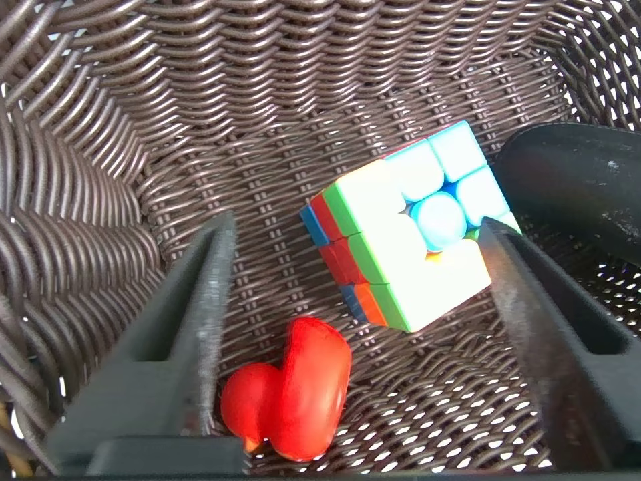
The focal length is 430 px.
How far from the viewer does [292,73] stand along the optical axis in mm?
174

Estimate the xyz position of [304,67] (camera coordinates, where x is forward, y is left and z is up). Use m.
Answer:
(0.174, 0.007, 0.069)

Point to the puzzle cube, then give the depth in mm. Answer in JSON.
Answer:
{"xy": [410, 224], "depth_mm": 145}

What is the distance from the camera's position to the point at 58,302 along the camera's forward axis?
109 mm

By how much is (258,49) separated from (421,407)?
0.150 metres

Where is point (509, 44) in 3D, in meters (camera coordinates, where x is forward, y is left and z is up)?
(0.228, -0.101, 0.105)

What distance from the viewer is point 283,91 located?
183mm

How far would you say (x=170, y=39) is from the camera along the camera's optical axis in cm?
13.3

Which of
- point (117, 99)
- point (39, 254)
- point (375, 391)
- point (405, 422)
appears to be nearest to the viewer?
point (39, 254)

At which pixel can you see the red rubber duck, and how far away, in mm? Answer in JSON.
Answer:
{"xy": [288, 394], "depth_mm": 159}

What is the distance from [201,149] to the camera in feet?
0.630

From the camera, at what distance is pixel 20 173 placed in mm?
112

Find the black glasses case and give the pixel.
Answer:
[625, 200]

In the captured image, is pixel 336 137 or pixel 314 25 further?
pixel 336 137

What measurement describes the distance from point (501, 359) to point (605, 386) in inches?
4.63

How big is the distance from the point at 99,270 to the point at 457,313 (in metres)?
0.160

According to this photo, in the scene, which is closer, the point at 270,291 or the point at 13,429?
the point at 13,429

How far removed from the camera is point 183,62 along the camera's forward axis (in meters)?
0.145

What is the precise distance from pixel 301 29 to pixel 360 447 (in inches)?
6.08

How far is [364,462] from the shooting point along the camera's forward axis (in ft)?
0.507
